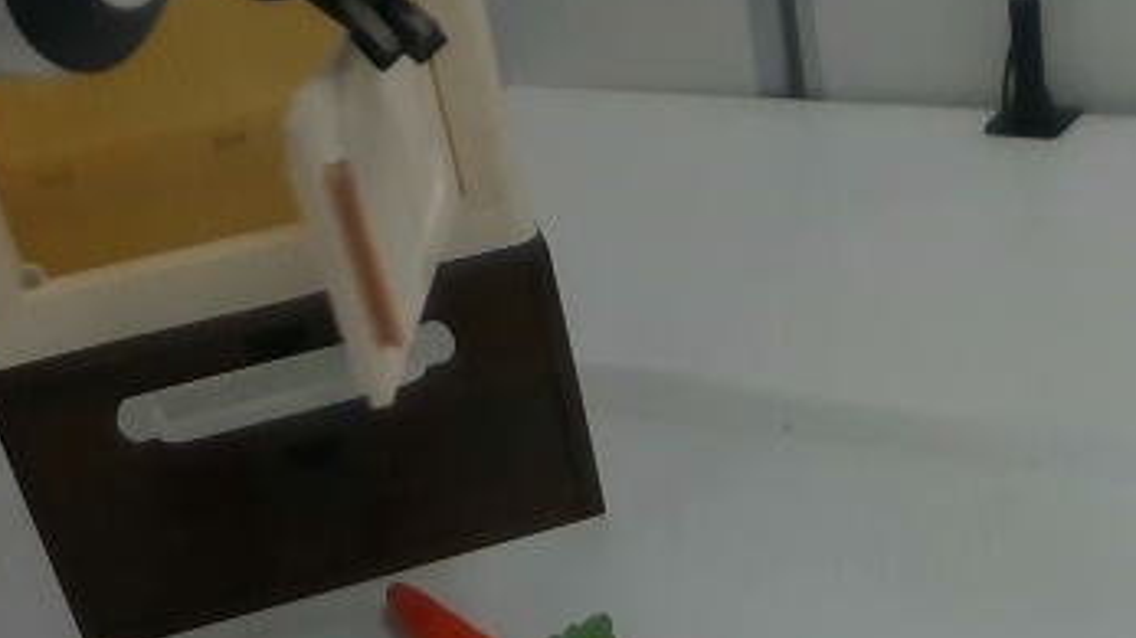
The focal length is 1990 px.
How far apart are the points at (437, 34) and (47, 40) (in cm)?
31.6
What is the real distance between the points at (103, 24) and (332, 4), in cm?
18.9
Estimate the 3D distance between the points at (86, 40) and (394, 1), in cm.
25.5
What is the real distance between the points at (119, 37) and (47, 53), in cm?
3.0
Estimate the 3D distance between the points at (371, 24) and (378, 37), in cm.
0.7
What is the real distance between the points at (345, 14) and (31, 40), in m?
0.215
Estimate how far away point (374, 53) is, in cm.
96.7
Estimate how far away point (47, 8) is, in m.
0.761
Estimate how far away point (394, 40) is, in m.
0.967
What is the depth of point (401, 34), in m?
0.965
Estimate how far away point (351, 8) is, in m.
0.961
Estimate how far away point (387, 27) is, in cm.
96.5
